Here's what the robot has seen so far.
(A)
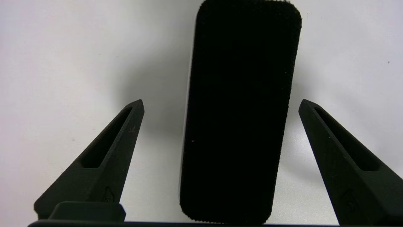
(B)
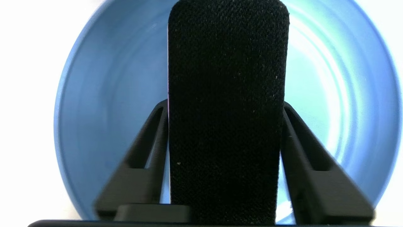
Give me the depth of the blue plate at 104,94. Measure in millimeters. 131
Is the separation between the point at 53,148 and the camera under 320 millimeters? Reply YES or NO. YES
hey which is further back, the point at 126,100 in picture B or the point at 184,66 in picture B point at 126,100 in picture B
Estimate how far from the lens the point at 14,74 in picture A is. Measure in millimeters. 141
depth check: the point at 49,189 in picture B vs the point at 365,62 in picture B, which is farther point at 49,189 in picture B
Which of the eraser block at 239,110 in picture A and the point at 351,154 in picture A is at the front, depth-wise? point at 351,154 in picture A
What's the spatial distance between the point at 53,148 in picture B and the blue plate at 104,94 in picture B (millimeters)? 57
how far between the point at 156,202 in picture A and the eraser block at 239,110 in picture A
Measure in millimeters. 97
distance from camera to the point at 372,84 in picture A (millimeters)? 140
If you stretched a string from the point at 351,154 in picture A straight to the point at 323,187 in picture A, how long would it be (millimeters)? 83
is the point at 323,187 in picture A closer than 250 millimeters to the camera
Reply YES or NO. YES
